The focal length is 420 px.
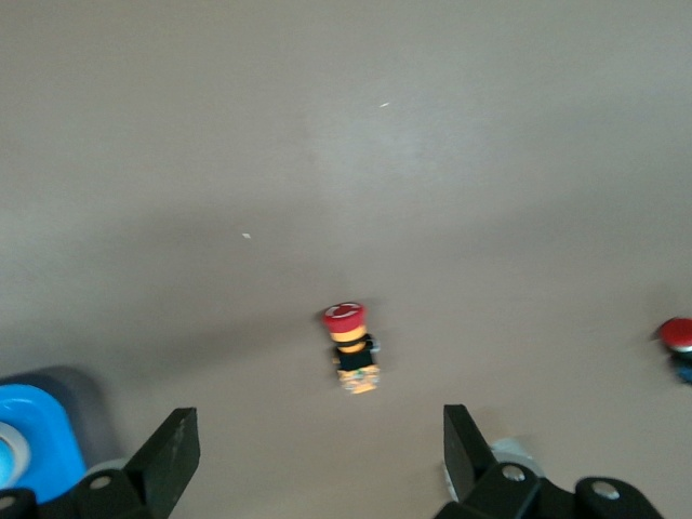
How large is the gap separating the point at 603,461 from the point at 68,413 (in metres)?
0.556

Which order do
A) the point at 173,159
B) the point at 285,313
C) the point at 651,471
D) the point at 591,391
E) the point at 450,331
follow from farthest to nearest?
1. the point at 651,471
2. the point at 591,391
3. the point at 450,331
4. the point at 285,313
5. the point at 173,159

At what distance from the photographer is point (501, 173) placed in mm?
393

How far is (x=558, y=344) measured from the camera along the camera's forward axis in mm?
434

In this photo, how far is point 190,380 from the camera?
1.262 ft

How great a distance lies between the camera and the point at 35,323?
1.168ft

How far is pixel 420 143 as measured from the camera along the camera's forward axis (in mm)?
377

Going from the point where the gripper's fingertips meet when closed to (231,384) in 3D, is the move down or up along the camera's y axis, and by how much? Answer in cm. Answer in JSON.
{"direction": "down", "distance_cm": 5.6}

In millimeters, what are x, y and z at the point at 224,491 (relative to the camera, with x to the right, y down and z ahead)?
(-122, 227, 408)

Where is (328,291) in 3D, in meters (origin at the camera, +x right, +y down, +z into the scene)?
(-0.019, 0.028, 0.389)

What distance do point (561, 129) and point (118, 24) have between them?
1.294ft

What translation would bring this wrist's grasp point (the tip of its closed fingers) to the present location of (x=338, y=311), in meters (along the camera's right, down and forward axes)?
(0.003, -0.014, 0.213)

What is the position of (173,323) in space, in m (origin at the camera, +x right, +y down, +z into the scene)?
(-0.156, 0.056, 0.373)

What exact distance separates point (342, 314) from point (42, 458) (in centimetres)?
30.1

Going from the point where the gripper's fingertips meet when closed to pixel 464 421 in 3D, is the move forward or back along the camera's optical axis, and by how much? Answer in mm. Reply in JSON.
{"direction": "back", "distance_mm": 32}

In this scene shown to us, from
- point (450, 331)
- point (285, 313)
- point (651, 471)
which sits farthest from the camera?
point (651, 471)

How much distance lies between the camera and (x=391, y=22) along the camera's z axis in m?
0.356

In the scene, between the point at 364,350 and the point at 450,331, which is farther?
the point at 450,331

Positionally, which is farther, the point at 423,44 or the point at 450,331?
the point at 450,331

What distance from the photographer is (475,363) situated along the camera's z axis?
0.424 metres

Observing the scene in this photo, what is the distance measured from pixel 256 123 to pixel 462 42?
0.194 m

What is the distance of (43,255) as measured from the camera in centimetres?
34.8

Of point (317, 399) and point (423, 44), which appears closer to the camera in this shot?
point (423, 44)

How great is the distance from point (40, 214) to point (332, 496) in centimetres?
37.8

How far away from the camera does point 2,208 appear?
0.338 m

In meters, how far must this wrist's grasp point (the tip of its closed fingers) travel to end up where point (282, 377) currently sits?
0.244

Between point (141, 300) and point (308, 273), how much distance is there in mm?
149
